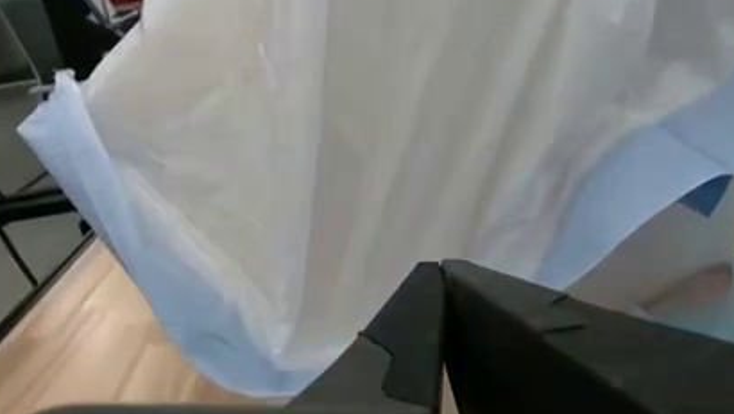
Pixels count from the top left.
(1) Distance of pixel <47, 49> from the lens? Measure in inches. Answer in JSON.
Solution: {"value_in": 114.9}
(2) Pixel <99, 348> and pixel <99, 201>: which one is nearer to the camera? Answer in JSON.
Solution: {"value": "pixel <99, 201>"}
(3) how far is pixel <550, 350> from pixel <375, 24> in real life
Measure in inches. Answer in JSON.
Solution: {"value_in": 4.8}
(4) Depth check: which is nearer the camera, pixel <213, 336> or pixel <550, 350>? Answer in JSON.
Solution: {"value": "pixel <550, 350>"}
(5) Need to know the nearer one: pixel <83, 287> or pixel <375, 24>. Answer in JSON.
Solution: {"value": "pixel <375, 24>"}
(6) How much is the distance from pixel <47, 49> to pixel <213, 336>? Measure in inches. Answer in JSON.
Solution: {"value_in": 129.3}
